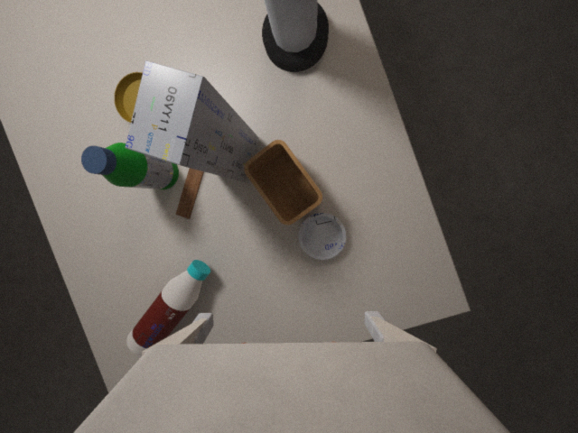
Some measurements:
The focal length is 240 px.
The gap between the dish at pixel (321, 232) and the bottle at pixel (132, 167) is 203 millimetres.
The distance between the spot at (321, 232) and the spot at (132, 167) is 253 millimetres.
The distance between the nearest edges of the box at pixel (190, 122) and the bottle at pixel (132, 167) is 59 millimetres.
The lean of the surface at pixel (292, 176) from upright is 90°.
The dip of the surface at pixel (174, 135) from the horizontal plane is 0°.
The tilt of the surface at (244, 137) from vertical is 0°.
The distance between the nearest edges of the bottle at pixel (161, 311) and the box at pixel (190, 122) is 130 millimetres.
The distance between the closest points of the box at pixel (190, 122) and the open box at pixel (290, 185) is 10 millimetres.
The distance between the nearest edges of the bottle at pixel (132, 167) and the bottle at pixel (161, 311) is 117 millimetres.
